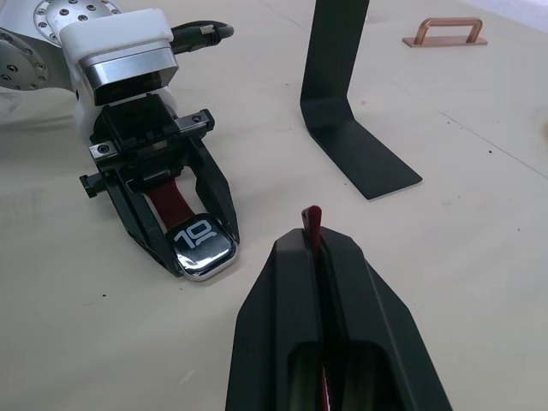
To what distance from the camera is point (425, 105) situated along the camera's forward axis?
370 mm

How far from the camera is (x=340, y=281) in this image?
0.068 meters

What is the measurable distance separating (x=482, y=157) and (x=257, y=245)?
0.232 meters

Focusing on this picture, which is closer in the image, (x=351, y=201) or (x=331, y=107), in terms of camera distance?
(x=351, y=201)

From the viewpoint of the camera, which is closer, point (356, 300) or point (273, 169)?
point (356, 300)

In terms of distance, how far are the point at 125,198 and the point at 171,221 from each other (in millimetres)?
32

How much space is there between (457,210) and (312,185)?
4.43 inches

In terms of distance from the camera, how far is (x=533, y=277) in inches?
8.43

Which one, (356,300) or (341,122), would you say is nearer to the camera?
(356,300)

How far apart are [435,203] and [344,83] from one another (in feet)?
0.450

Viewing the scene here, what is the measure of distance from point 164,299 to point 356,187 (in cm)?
16.3

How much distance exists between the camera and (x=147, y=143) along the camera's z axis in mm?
200

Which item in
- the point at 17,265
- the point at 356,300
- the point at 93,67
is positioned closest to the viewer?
the point at 356,300

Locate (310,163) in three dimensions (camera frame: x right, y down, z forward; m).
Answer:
(0.031, -0.034, 0.284)

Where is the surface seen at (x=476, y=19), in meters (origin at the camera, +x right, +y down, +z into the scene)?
(0.300, -0.273, 0.492)

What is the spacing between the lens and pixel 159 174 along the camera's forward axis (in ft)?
0.734

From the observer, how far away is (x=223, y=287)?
196 millimetres

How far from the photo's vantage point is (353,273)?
0.232ft

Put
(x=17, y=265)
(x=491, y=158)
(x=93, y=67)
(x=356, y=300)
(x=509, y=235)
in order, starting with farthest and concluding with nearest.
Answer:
1. (x=491, y=158)
2. (x=509, y=235)
3. (x=17, y=265)
4. (x=93, y=67)
5. (x=356, y=300)

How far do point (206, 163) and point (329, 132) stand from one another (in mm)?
141

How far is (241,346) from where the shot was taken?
6.2 centimetres

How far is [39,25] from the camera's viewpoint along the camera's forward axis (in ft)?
0.681

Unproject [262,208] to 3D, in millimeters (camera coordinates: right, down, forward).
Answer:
(-8, 3, 241)
